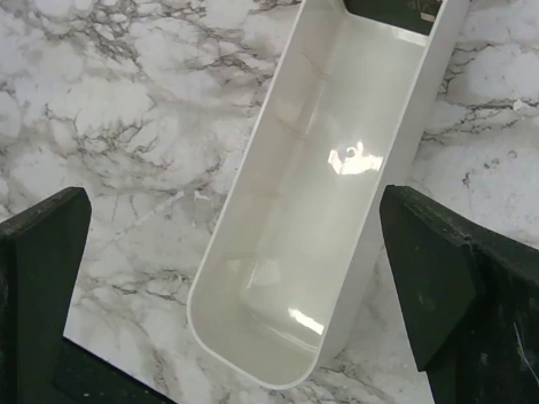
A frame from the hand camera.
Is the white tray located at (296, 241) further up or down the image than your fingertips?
Down
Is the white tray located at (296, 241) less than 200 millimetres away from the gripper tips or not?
No
